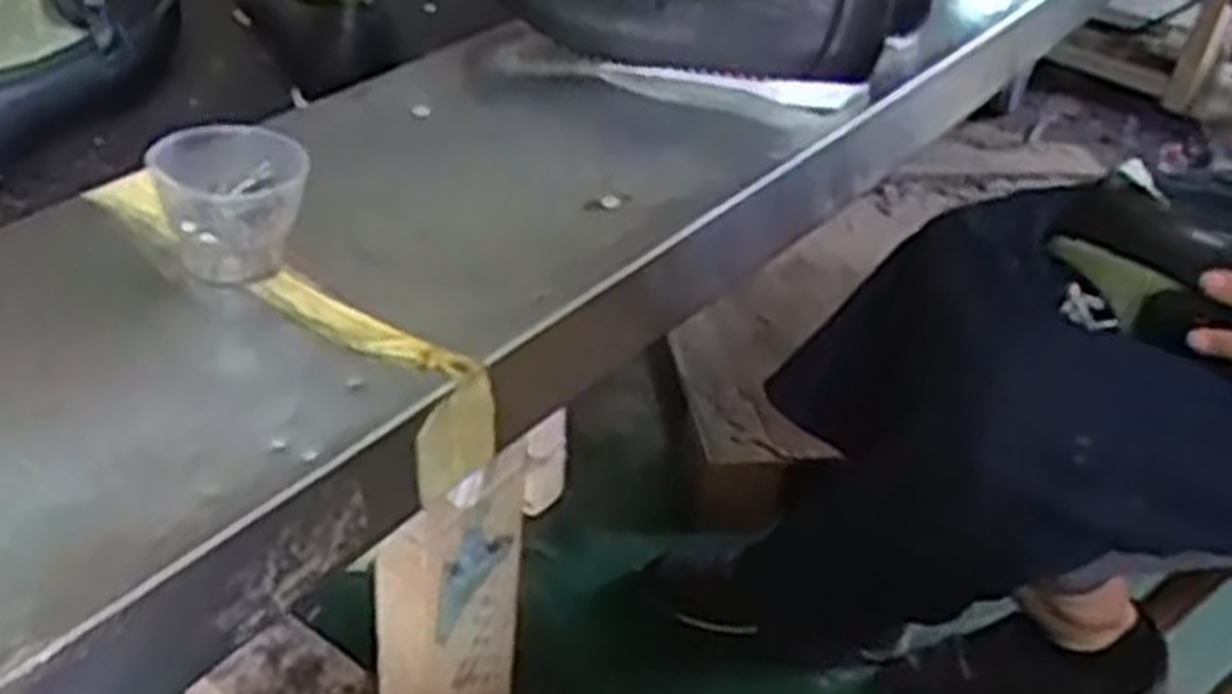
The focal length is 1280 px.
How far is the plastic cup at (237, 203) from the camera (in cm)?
55.3
